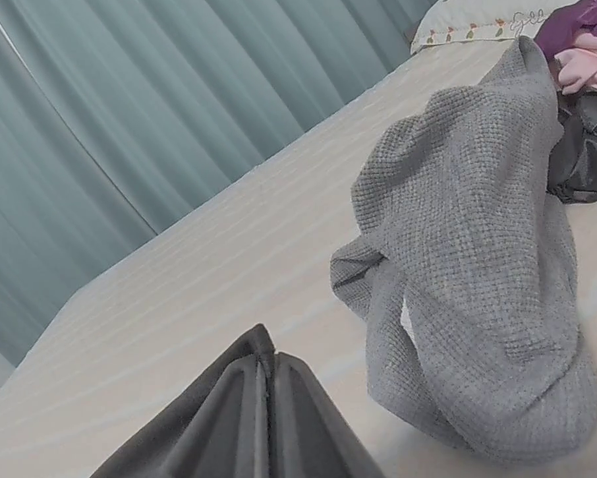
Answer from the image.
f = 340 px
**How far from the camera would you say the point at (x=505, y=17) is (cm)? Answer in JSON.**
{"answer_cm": 50.3}

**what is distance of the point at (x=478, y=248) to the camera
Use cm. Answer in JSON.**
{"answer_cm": 14.1}

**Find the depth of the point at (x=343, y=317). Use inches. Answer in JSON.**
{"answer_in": 11.4}

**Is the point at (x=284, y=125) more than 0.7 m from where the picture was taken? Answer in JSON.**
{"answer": true}

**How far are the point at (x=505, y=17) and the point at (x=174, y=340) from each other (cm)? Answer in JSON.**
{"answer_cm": 76.9}

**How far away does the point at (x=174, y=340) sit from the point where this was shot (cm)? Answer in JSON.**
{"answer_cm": 42.8}

